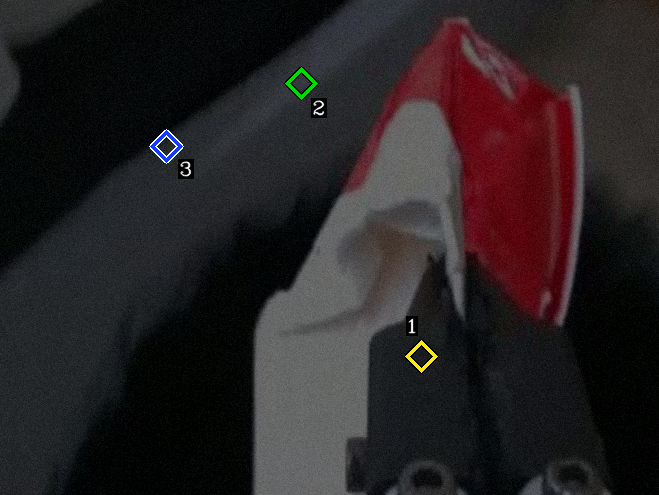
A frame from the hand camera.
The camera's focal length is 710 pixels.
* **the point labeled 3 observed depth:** 0.690 m
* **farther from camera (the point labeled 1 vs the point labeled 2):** The point labeled 2
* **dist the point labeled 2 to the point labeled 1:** 0.619 m
